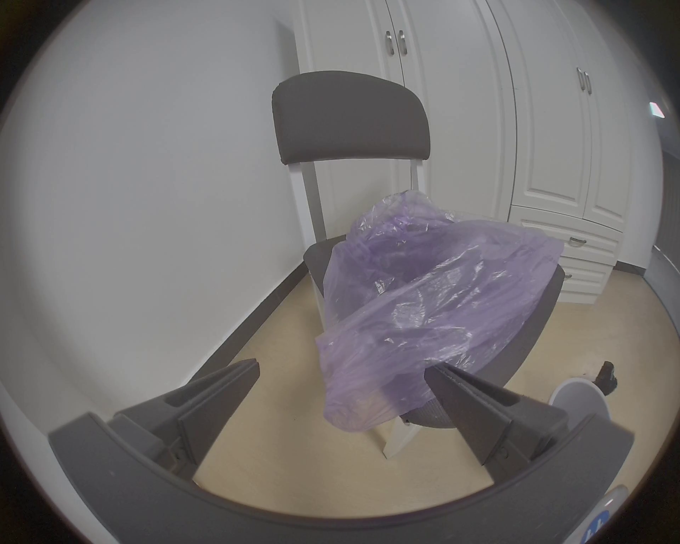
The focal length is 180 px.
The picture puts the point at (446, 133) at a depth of 0.482 meters.
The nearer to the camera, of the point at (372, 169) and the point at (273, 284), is the point at (372, 169).
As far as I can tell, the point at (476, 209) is 0.578 meters from the camera.
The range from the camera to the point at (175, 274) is 0.439 meters.
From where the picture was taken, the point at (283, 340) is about 0.708 meters away.
